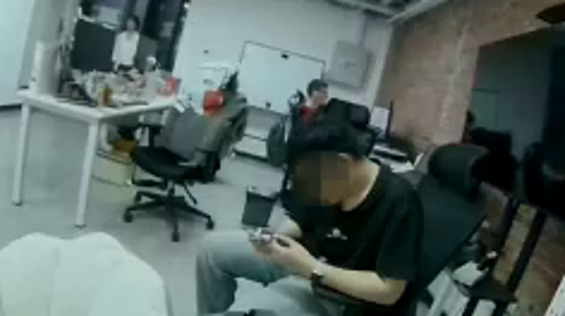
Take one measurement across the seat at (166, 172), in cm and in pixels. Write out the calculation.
Physical size ≈ 46.8 cm
Edge pixels: (137, 167), (205, 180)
Apparent size = √((205 − 137)² + (180 − 167)²) = 69 px
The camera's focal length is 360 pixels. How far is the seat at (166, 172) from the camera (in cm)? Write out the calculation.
Distance = focal length × physical size ÷ apparent size = 360 × 46.8 ÷ 69 = 244.2 cm
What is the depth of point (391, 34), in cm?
452.0
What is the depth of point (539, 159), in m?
1.19
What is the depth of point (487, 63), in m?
1.74
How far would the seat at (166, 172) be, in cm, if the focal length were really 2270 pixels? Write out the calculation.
Distance = focal length × physical size ÷ apparent size = 2270 × 46.8 ÷ 69 = 1539.7 cm
